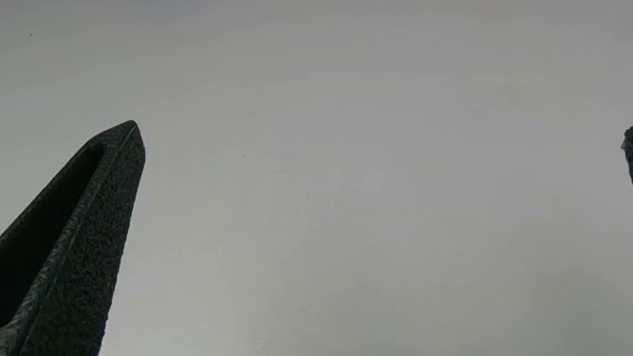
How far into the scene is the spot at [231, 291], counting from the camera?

Approximately 26.4 centimetres.

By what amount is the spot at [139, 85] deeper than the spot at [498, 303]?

Approximately 13.0 centimetres.

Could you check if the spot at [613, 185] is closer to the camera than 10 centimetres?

No.

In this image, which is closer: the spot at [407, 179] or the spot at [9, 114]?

The spot at [407, 179].

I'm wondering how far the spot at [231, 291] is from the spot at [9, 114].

Approximately 19.7 centimetres.

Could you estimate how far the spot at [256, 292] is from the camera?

Approximately 26.2 centimetres.

